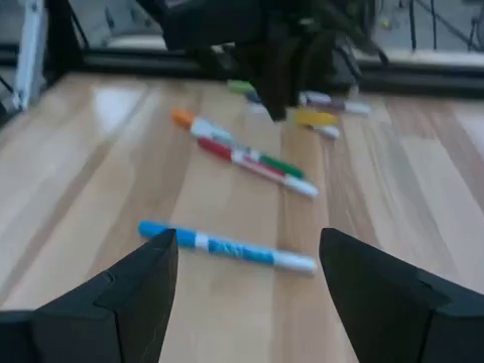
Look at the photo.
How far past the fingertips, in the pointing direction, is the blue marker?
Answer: 12.1 cm.
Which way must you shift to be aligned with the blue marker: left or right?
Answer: Left.
